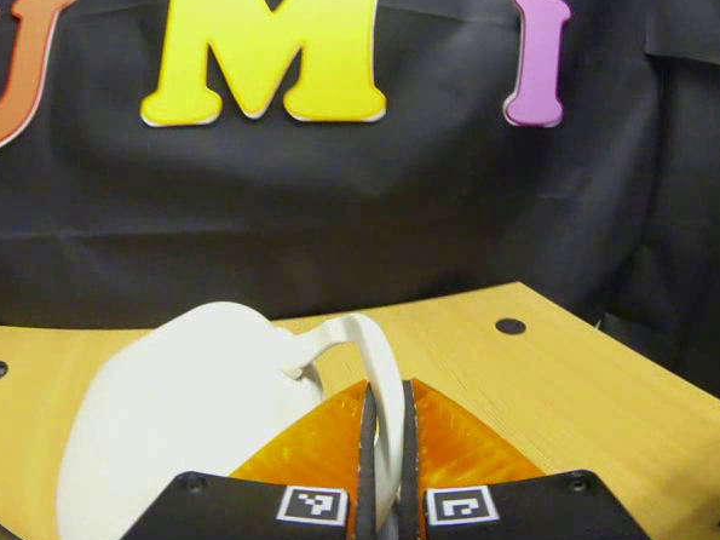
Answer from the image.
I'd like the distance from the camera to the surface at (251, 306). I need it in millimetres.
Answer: That's 580 mm.
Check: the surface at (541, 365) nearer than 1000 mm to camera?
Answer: Yes
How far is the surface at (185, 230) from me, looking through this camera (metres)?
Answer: I'd say 0.490 m.
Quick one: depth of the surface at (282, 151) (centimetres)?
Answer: Depth: 48.5 cm.
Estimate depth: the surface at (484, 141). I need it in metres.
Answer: 0.571 m.
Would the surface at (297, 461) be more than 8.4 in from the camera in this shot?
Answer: No
